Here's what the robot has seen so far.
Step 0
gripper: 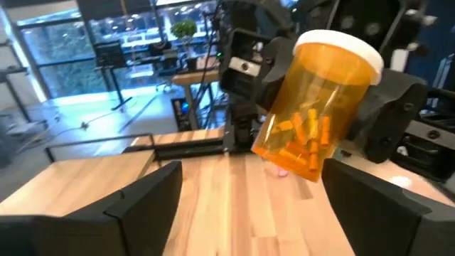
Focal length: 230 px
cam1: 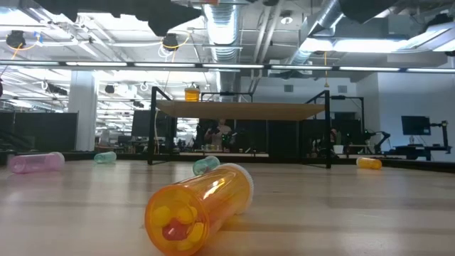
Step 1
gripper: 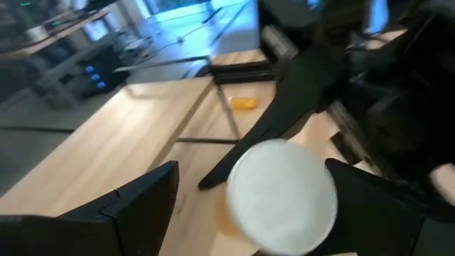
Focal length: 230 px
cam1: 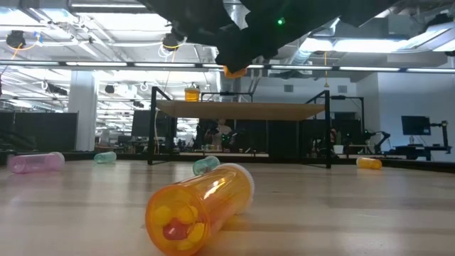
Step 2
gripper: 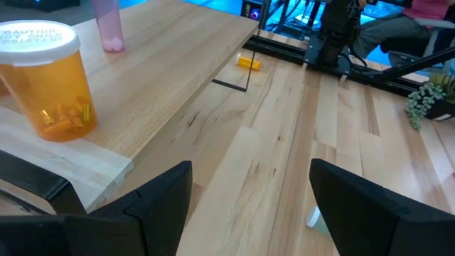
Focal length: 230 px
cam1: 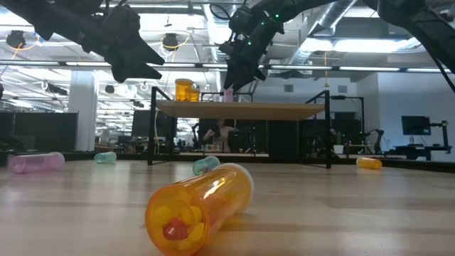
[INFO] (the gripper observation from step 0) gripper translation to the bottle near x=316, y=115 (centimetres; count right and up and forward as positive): [3.0, 2.6, 0.6]
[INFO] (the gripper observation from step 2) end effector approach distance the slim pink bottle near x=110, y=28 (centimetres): 16.1
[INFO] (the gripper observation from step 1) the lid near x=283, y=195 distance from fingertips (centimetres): 2.3
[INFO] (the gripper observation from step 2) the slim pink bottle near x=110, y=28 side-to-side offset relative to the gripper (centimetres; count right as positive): -13.4
